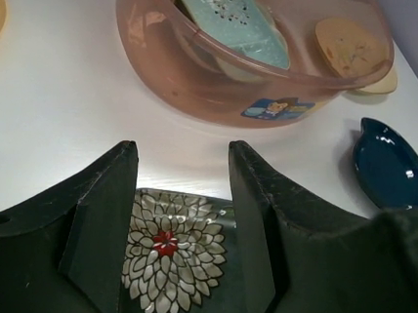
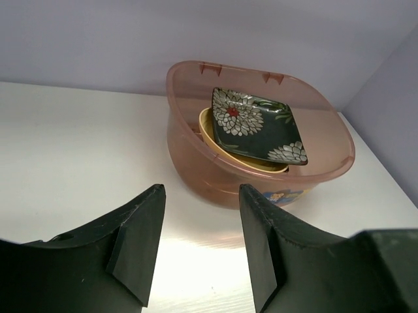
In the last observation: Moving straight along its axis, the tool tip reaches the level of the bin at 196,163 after 21 centimetres.
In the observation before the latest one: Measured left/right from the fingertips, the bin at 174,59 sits 2 centimetres left.
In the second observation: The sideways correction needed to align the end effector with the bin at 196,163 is 2 centimetres left.
